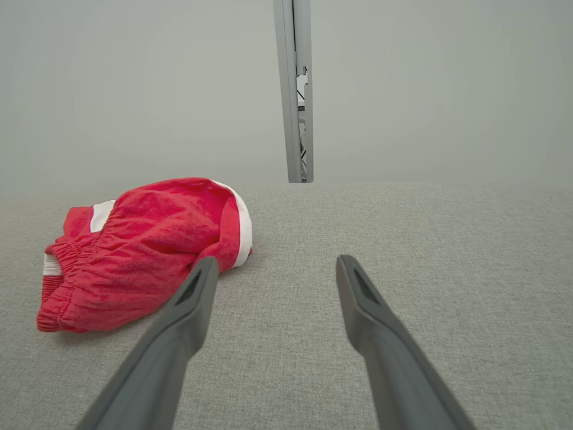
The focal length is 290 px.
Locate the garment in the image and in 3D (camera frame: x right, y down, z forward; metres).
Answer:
[148, 250], at (-0.099, 0.025, 0.206)

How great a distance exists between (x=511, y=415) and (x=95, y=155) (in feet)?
2.98

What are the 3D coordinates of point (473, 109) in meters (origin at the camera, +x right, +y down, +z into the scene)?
(0.382, -0.216, 0.616)

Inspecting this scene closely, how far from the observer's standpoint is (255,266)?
0.880 ft

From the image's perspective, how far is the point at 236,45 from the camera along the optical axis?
1.947 feet

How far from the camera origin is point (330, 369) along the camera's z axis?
18.5cm

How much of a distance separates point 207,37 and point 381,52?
350 millimetres

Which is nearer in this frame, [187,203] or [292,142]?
[187,203]

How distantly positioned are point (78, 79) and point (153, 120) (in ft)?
0.63

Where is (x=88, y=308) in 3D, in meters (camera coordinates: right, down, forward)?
(-0.135, 0.063, 0.192)

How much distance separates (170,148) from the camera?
726mm

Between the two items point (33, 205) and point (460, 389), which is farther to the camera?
point (33, 205)

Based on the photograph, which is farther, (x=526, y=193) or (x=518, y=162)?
(x=518, y=162)

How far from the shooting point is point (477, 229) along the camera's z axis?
12.36 inches

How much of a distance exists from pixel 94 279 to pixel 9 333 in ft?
0.35

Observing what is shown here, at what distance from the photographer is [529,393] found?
16.8 centimetres

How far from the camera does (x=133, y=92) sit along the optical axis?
660mm

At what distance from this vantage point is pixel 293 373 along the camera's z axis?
18.4 centimetres
